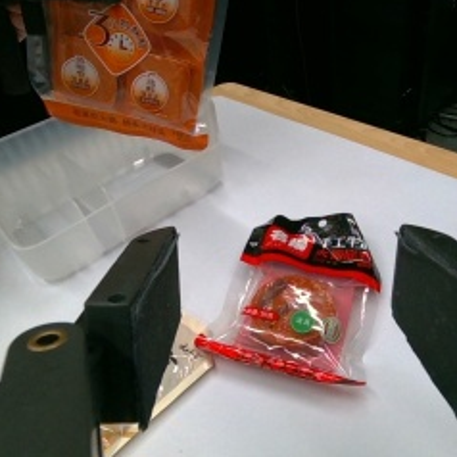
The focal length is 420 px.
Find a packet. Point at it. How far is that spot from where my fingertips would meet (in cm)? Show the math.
Where the fingertips would meet: pixel (283, 251), depth ≈ 11.2 cm
Packet: pixel (288, 327), depth ≈ 28.4 cm
Ahead = object depth - fingertip depth = 28.4 - 11.2 = 17.2 cm
Right of the fingertips ≈ 1.7 cm
Down from the fingertips ≈ 6.2 cm
Total distance = sqrt(ahead^2 + right^2 + down^2) = sqrt(17.2^2 + 1.7^2 + 6.2^2) = 18.4 cm
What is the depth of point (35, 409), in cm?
5.1
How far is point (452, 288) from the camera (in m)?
0.08
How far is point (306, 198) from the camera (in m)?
0.43
